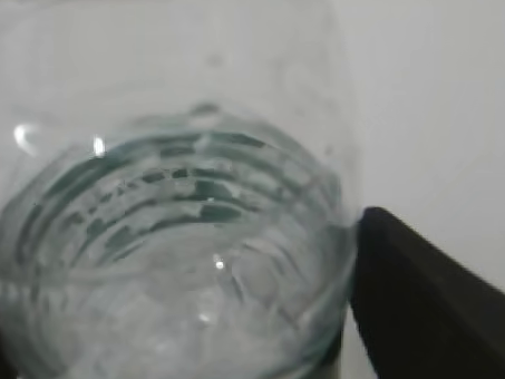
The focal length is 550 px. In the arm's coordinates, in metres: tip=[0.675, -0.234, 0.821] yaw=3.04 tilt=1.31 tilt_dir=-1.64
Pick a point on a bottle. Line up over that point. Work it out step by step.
Bottle: at (110, 77)
Spot straight below the gripper: (218, 361)
Error right in the image ≈ -0.053 m
Error up in the image ≈ 0.179 m
Image right, in the arm's axes = (cos(yaw), sin(yaw)) = (cos(3.04), sin(3.04)) = (-0.995, 0.101)
Image up, in the arm's axes = (-sin(yaw), cos(yaw)) = (-0.101, -0.995)
Move = error right × image right + error up × image up = -0.053 × (-0.995, 0.101) + 0.179 × (-0.101, -0.995) = (0.035, -0.183) m
New position = tip + move = (0.675, -0.234) + (0.035, -0.183) = (0.710, -0.417) m
Length of the move = √(0.035² + (-0.183)²) = 0.186 m
Lined up before moving (within 0.02 m)? 0.186 ≥ 0.02, so no
